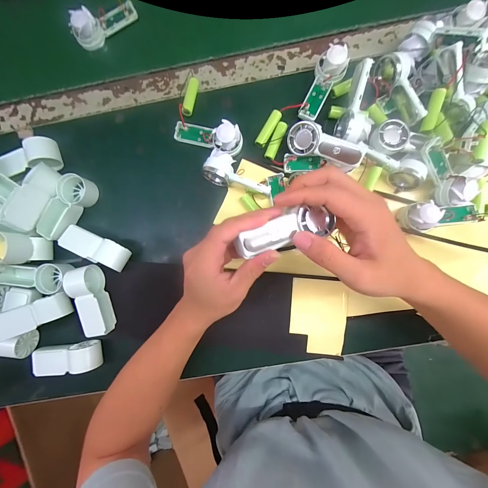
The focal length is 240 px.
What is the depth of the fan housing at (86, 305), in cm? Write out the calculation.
Endpoints: (79, 267), (98, 337)
Physical span: about 9.8 cm
Span in pixels = sqrt((98 - 79)^2 + (337 - 267)^2) = 73 px
Depth = focal length * physical span / span in pixels = 240 * 9.8 / 73 = 32.2 cm
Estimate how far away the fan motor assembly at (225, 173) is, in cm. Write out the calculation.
Endpoints: (208, 157), (269, 196)
Physical span: about 9.6 cm
Span in pixels = sqrt((269 - 208)^2 + (196 - 157)^2) = 72 px
Depth = focal length * physical span / span in pixels = 240 * 9.6 / 72 = 32.0 cm
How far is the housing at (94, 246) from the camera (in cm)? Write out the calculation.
Endpoints: (62, 234), (127, 262)
Physical span: about 9.8 cm
Span in pixels = sqrt((127 - 62)^2 + (262 - 234)^2) = 71 px
Depth = focal length * physical span / span in pixels = 240 * 9.8 / 71 = 33.1 cm
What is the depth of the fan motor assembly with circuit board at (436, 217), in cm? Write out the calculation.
Endpoints: (397, 221), (474, 206)
Physical span: about 10.0 cm
Span in pixels = sqrt((474 - 397)^2 + (221 - 206)^2) = 78 px
Depth = focal length * physical span / span in pixels = 240 * 10.0 / 78 = 30.8 cm
